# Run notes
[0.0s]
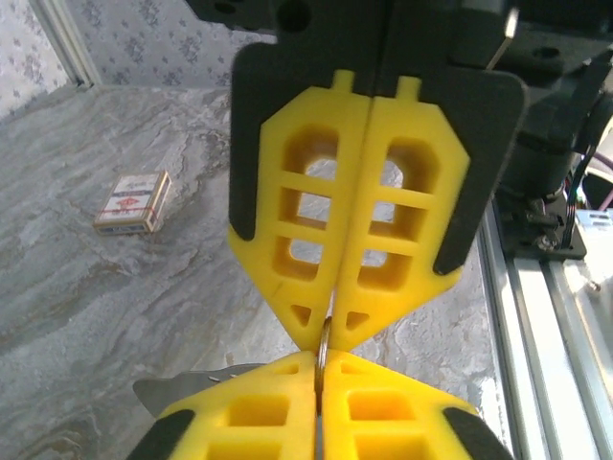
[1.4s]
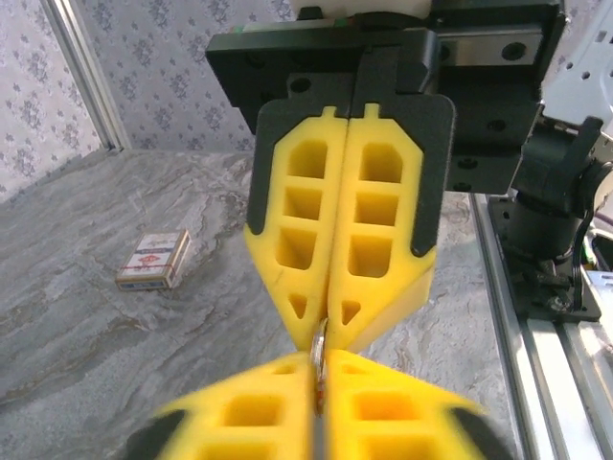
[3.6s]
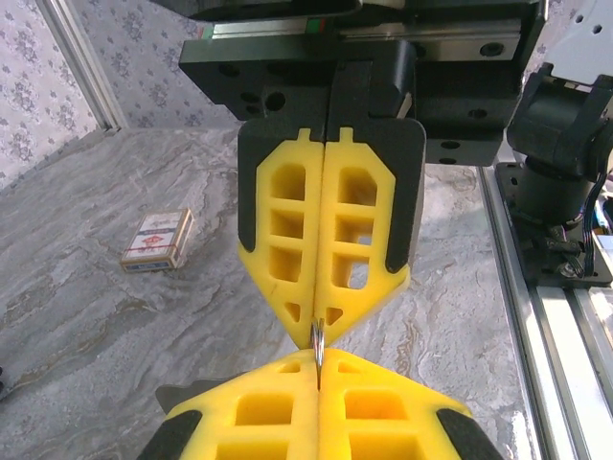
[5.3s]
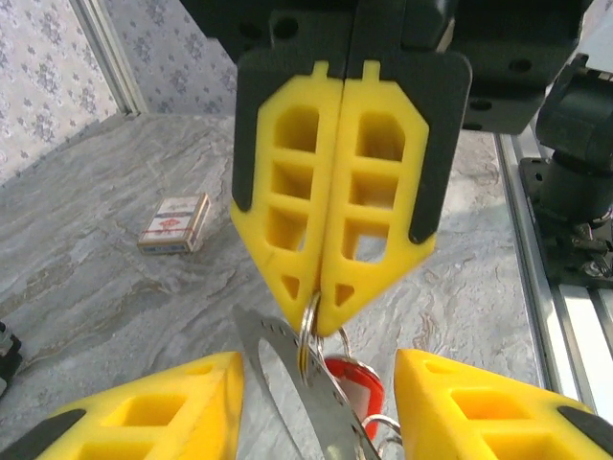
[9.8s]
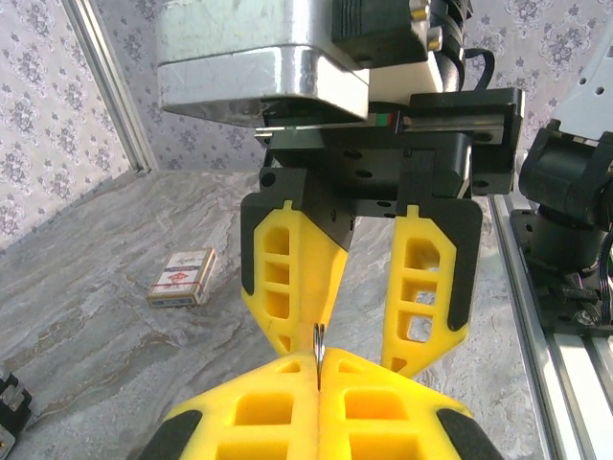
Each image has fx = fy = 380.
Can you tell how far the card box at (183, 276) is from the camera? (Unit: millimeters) Looking through the camera, the card box at (183, 276) is about 446 millimeters away.
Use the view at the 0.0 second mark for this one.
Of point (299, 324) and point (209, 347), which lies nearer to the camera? Between point (209, 347) and point (299, 324), the nearer to the camera turns out to be point (299, 324).
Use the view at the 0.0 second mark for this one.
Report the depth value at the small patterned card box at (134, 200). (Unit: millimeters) The small patterned card box at (134, 200) lies at roughly 408 millimeters from the camera.
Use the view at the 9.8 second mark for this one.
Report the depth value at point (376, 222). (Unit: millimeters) The z-distance from the camera to point (376, 222) is 520 millimeters.
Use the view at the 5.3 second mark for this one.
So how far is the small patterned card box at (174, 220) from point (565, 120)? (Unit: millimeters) Straight-line distance, the small patterned card box at (174, 220) to point (565, 120): 394 millimeters.
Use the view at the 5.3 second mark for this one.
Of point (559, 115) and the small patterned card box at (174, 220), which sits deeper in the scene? Of the two, point (559, 115) and the small patterned card box at (174, 220), the farther is the small patterned card box at (174, 220).
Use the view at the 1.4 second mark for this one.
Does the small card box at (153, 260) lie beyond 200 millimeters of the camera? Yep.
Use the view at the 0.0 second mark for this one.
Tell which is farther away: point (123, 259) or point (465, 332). Of point (123, 259) and point (465, 332), the camera is farther from point (123, 259).
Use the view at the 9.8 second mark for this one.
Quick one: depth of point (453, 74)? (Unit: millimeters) The scene depth at point (453, 74) is 151 millimeters.
